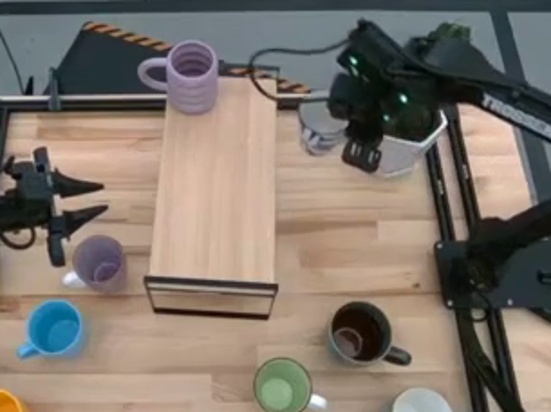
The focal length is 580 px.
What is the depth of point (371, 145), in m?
0.85
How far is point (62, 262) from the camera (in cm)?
84.1
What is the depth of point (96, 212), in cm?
87.4
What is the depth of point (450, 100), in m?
0.72
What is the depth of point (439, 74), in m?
0.69
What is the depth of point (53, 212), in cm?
86.7
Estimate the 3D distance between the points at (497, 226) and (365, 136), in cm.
25.8
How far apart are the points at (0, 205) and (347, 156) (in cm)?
51.0
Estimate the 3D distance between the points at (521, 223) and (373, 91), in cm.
28.3
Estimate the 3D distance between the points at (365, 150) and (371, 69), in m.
0.13
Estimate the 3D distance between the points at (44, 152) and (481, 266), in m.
0.71
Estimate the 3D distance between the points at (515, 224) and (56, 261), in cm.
66.8
